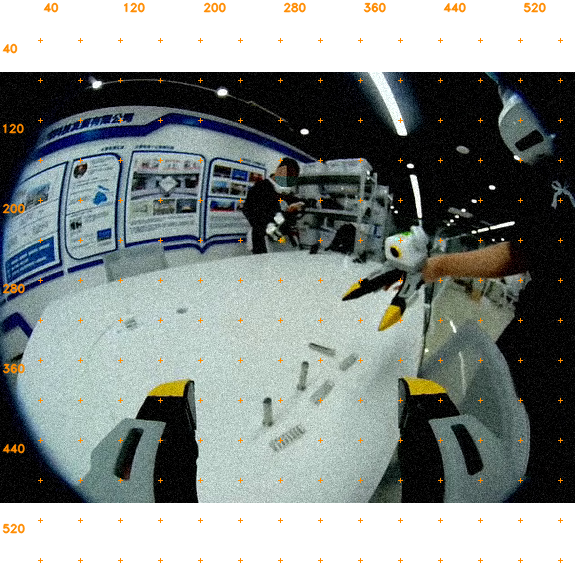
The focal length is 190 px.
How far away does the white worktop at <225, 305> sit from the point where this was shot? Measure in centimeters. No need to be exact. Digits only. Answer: 57
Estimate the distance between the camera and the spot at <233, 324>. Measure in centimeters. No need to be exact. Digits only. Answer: 47
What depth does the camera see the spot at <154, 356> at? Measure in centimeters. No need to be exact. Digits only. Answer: 31
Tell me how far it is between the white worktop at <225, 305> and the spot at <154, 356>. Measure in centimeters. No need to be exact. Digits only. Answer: 29
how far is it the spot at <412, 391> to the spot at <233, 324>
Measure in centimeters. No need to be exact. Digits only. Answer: 45
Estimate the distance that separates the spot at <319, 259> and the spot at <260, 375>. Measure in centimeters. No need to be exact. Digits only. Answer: 125
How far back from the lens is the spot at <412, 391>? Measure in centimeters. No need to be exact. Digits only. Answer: 8
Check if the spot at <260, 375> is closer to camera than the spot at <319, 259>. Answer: Yes
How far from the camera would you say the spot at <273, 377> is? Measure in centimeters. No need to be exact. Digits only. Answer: 32
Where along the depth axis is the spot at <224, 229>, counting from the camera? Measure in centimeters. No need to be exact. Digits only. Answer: 237
